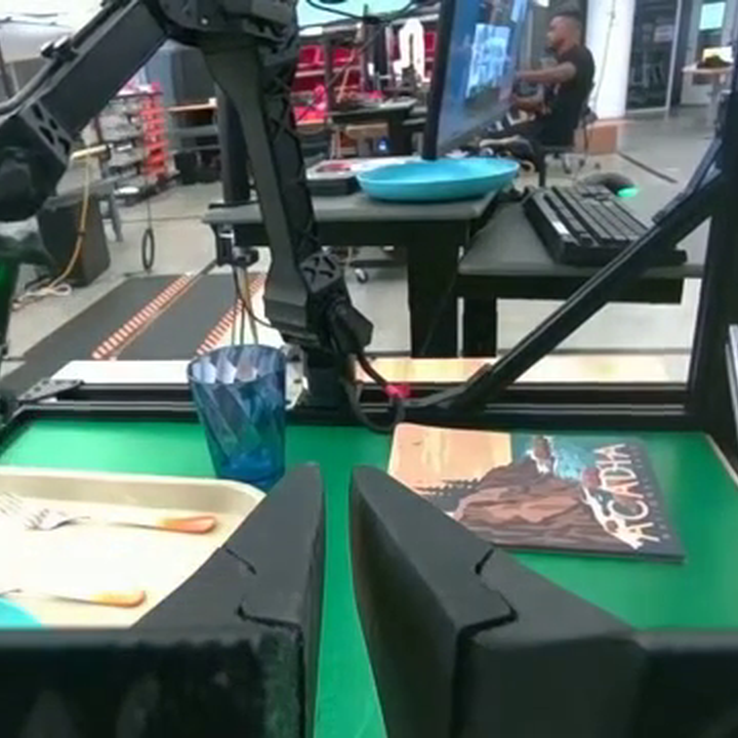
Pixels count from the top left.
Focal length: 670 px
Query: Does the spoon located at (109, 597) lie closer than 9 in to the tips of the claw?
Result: No
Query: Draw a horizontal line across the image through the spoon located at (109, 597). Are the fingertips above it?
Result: Yes
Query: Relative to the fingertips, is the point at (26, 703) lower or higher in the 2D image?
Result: Lower
